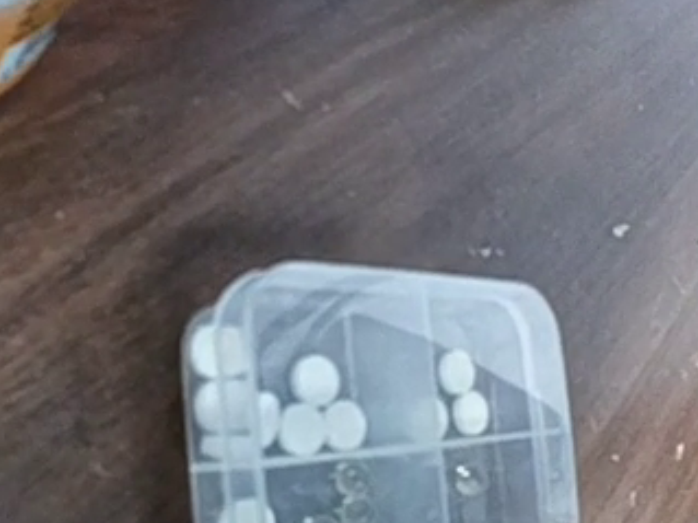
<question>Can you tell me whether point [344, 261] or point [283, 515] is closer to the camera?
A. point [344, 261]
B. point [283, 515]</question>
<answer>B</answer>
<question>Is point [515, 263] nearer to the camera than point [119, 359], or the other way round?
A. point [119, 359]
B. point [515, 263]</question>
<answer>A</answer>
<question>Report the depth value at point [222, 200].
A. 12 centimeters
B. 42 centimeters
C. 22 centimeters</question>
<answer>A</answer>
